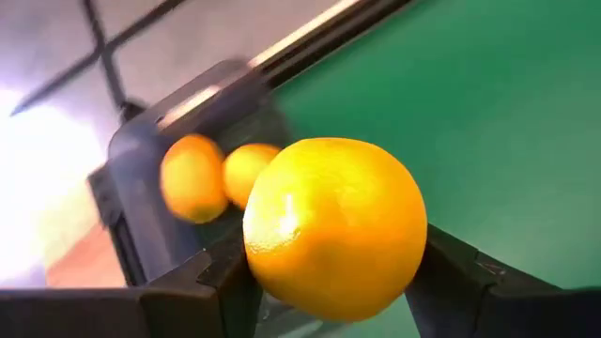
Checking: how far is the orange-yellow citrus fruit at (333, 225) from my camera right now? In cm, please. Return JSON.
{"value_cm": 6.7}
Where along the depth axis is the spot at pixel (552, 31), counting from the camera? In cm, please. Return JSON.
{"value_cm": 24.1}
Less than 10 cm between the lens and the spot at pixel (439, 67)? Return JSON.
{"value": false}
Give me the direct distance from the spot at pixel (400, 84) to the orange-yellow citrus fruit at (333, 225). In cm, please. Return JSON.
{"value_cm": 23.1}
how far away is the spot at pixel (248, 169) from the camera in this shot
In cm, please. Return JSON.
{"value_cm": 23.5}
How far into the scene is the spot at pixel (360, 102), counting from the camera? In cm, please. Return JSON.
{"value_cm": 27.2}
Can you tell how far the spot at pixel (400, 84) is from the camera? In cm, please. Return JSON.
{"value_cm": 26.5}
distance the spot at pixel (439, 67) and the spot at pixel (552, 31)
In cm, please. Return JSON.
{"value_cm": 8.8}
